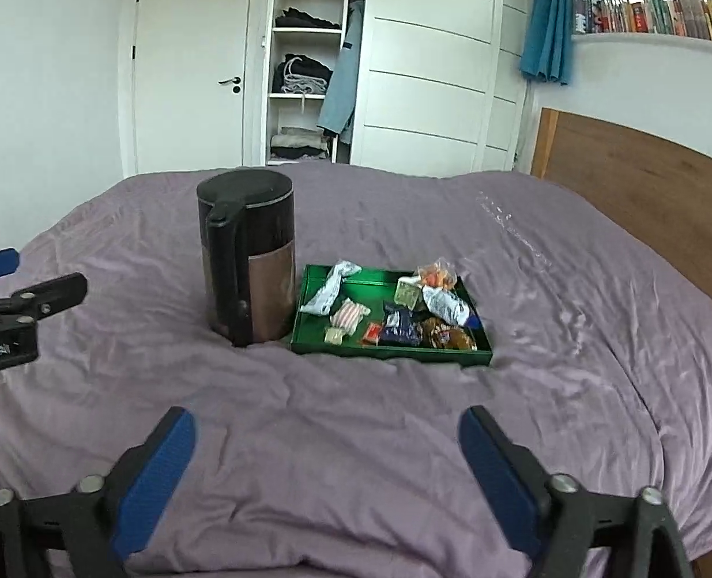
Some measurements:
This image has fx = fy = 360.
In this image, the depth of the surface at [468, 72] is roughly 154.4 cm.
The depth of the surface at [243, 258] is 42.2 cm.
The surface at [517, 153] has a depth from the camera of 181.5 cm.
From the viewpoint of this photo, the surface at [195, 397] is 37.5 cm away.
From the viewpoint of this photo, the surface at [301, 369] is 44.4 cm away.
